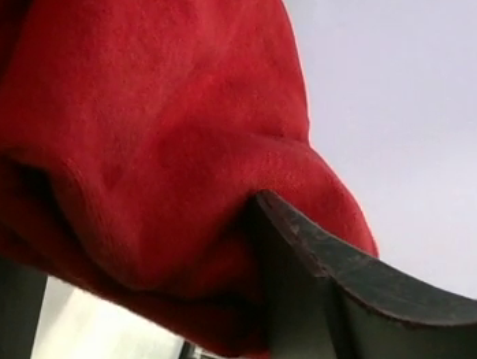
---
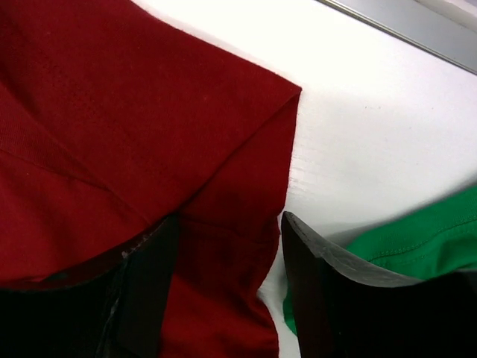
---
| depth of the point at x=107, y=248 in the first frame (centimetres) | 9.7 |
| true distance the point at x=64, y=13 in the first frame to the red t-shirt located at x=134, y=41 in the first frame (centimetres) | 1.5 |
